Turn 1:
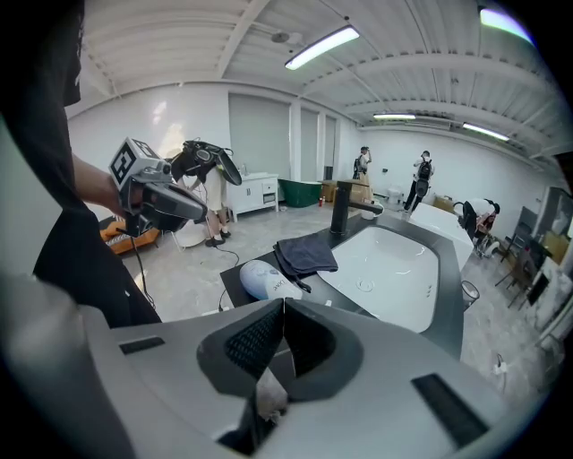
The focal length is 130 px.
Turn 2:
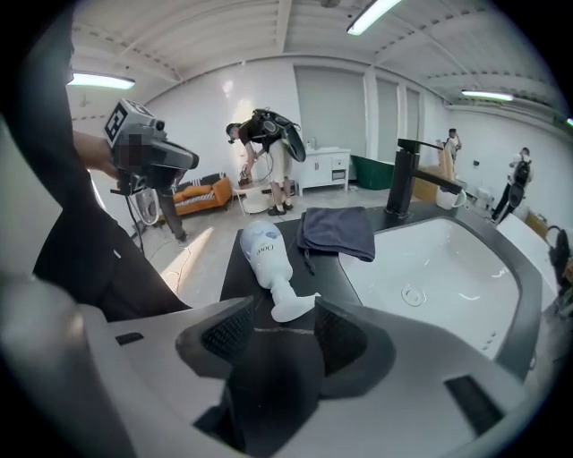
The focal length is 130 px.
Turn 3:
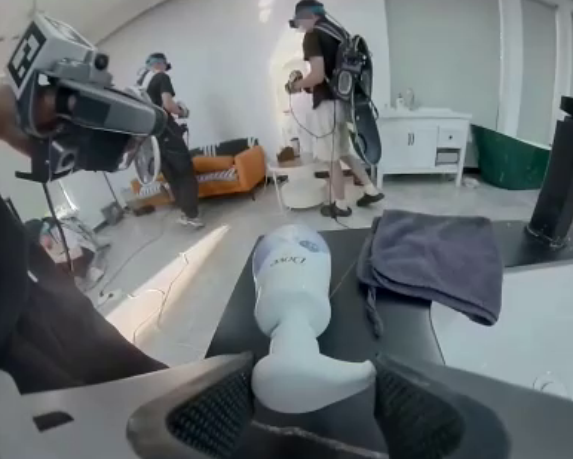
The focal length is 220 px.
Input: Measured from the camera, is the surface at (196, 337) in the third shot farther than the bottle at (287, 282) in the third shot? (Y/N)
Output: Y
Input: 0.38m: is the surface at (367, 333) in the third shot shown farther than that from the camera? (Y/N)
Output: N
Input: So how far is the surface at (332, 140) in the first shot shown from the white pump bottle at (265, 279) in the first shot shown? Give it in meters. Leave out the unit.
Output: 5.08
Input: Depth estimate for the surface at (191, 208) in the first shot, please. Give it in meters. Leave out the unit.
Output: 0.19
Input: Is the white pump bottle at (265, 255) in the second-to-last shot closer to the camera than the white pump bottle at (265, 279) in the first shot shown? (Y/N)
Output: Y
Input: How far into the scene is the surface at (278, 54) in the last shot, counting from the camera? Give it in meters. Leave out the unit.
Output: 2.28
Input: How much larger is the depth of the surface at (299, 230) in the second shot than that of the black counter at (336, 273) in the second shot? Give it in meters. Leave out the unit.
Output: 0.08
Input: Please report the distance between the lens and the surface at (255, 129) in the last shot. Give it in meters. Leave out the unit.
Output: 2.74
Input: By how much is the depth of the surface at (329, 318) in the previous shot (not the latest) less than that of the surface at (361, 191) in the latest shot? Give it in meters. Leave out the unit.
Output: 2.24
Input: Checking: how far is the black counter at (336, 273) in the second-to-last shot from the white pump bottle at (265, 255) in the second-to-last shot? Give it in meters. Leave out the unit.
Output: 0.11
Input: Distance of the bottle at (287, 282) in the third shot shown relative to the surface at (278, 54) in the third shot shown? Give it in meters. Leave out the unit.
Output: 2.98
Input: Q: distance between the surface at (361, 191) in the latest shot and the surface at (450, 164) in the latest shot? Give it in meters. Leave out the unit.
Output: 1.09
